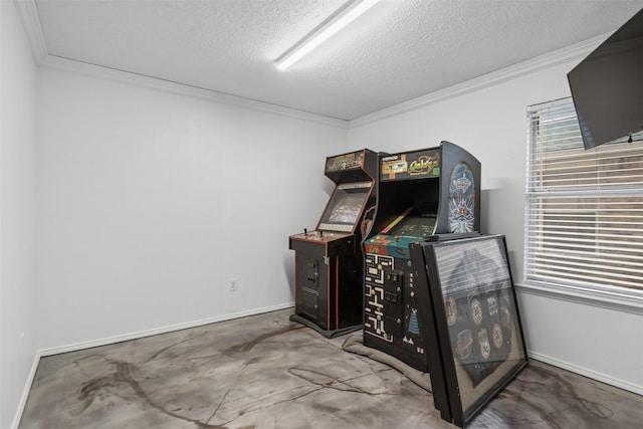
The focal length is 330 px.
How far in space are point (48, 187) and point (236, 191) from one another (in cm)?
165

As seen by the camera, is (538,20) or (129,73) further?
(129,73)

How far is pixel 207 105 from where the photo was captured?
11.7ft

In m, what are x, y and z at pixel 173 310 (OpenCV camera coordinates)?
(-1.51, 0.98, 3.38)

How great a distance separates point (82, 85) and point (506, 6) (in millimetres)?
3355

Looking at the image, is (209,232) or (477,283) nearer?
(477,283)

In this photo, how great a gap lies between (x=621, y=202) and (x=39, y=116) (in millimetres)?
4558

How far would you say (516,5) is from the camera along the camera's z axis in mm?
2043

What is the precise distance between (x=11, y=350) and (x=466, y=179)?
3198 millimetres

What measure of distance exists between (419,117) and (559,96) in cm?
138

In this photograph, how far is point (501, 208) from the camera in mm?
2982

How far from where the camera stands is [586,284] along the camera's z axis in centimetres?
253

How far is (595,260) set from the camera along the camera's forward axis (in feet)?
8.16

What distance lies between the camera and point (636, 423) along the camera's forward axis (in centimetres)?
192

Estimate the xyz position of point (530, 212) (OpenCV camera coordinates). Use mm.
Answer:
(1796, -17, 2838)

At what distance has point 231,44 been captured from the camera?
254cm

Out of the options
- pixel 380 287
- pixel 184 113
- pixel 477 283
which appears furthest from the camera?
pixel 184 113

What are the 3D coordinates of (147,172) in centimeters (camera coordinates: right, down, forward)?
(-170, -41, 323)

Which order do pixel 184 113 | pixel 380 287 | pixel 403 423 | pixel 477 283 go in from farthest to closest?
1. pixel 184 113
2. pixel 380 287
3. pixel 477 283
4. pixel 403 423

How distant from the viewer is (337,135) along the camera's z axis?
4.64 metres

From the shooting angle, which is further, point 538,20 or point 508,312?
point 508,312

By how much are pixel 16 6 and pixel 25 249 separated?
152 centimetres

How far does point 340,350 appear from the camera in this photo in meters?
2.92
